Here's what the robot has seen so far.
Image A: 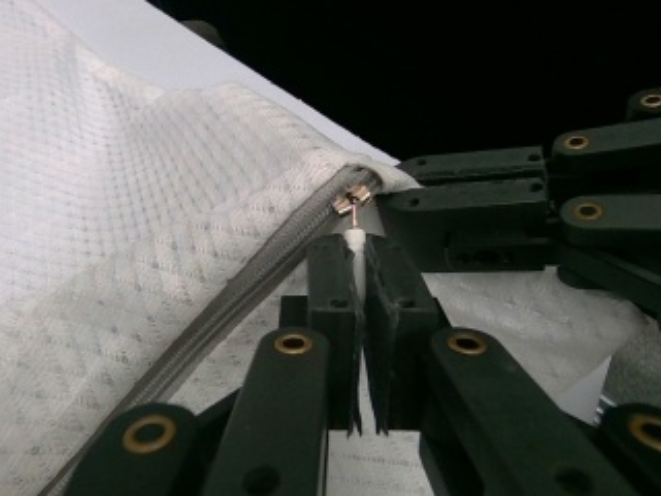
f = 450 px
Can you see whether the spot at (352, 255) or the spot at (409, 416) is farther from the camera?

the spot at (352, 255)

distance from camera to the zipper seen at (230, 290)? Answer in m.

roughly 0.123 m

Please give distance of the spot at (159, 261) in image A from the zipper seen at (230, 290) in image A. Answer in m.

roughly 0.020 m

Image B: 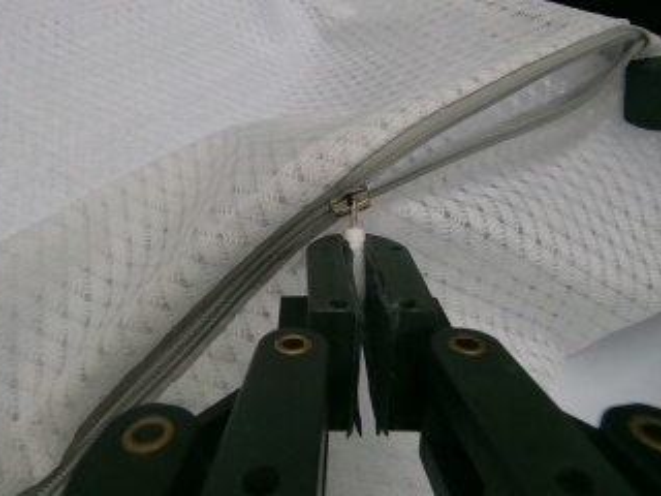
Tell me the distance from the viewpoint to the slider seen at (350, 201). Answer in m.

roughly 0.125 m

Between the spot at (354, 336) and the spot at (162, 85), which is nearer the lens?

the spot at (354, 336)

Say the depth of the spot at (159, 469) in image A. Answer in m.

roughly 0.051 m

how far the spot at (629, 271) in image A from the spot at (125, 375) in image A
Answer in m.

roughly 0.134 m

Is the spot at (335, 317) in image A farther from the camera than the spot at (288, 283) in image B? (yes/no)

no

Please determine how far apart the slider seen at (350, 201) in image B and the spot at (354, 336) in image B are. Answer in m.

roughly 0.054 m

